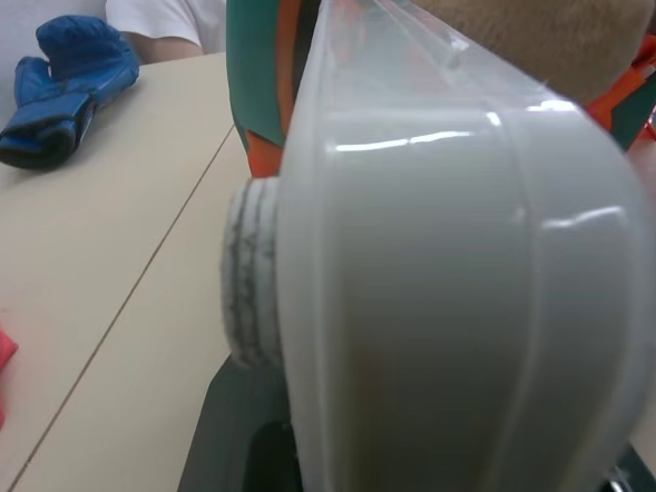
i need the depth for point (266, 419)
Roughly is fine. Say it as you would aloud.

Six centimetres

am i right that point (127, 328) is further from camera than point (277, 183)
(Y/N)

Y

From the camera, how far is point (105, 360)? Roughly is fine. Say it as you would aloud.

Thirty centimetres

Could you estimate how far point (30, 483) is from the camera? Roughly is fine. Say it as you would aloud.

Twenty-five centimetres

